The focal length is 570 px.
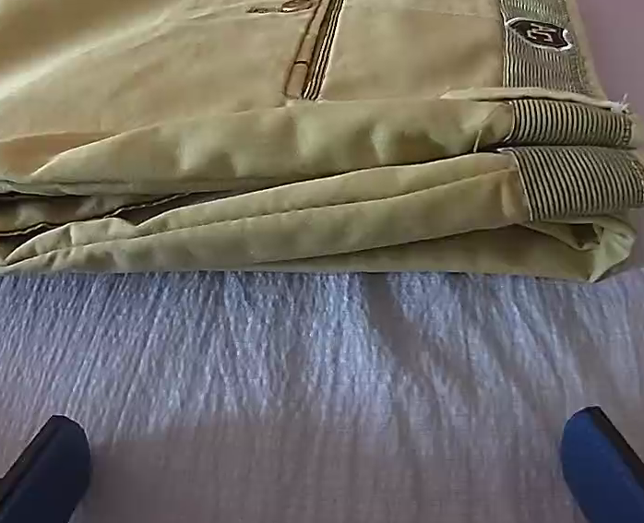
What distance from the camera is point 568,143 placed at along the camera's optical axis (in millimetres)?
125

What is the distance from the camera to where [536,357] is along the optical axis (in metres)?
0.125

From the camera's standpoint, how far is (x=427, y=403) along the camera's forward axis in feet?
0.389

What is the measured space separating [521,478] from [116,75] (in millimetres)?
161

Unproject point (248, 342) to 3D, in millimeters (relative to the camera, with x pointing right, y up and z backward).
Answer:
(-17, -19, -130)

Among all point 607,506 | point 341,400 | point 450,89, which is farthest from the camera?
point 450,89

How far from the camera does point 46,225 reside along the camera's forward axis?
130 millimetres

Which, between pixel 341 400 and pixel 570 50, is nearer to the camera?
pixel 341 400

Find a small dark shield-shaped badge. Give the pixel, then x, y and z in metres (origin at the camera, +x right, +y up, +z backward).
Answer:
[533, 34], at (0.077, 0.082, -0.185)

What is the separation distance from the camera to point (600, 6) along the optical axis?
0.258 meters

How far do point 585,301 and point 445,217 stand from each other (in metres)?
0.048

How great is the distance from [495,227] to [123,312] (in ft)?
0.311

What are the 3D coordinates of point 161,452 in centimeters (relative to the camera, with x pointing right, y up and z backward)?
(-3.4, -4.0, -11.2)

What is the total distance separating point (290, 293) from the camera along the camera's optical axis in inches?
5.47

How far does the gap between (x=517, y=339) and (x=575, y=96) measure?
2.54 inches

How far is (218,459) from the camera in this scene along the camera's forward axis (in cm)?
11.1

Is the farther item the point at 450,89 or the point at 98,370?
the point at 450,89

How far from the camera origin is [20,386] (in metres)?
0.122
